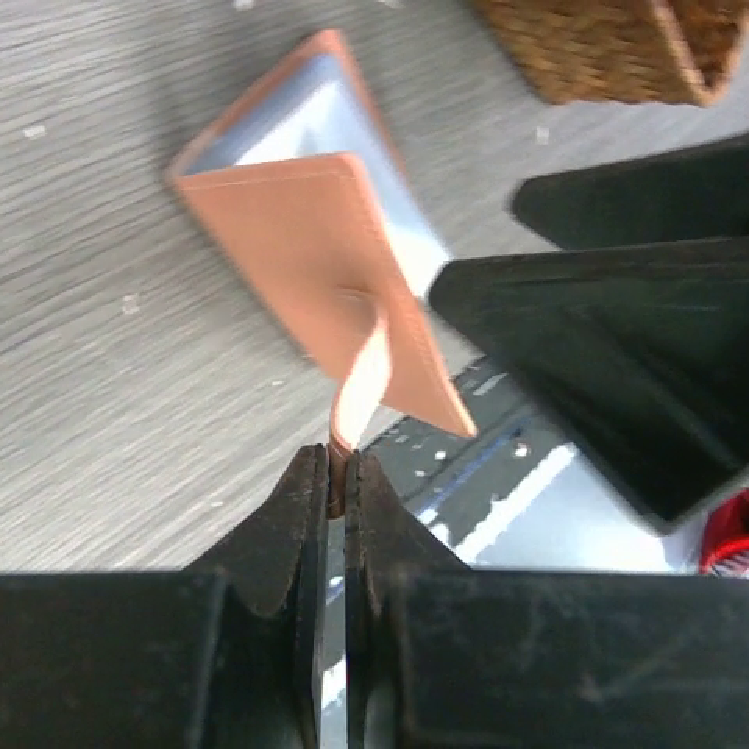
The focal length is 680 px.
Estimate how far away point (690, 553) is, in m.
0.761
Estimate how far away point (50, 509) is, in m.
0.219
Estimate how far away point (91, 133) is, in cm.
19.3
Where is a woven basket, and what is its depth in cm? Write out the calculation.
Position in the image: (598, 50)
Opposite edges: (509, 53), (738, 53)
Span in pixels = 738 − 509 = 229 px
Actual span ≈ 10.1 cm
Depth = focal length × actual span ÷ span in pixels = 680 × 10.1 ÷ 229 = 30.0 cm
